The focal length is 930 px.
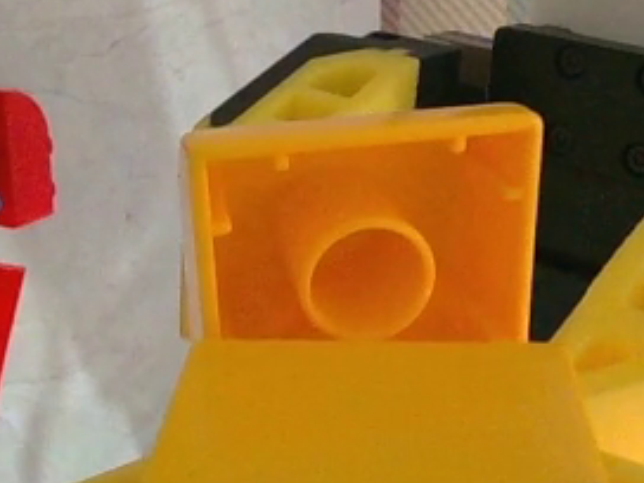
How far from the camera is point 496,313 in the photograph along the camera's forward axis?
9.0 centimetres

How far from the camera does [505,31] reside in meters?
0.175

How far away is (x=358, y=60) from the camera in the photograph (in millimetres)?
169

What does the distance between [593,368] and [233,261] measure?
4.5cm

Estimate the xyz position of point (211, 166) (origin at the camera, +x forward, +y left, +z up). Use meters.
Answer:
(0.082, 0.010, 0.007)

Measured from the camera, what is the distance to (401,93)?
0.163 metres

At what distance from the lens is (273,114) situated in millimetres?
158

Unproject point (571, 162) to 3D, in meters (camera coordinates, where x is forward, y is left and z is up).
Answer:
(0.176, -0.048, 0.015)

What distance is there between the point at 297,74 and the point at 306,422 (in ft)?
0.347

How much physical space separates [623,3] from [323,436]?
13.5cm

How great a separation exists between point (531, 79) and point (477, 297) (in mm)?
95

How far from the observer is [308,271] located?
0.092 metres

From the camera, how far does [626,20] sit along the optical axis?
0.581 ft

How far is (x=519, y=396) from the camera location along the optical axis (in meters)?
0.074

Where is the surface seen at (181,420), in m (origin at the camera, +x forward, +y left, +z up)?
(0.075, 0.011, -0.014)

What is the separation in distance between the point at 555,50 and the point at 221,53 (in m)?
0.329

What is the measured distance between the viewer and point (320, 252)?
0.090 metres
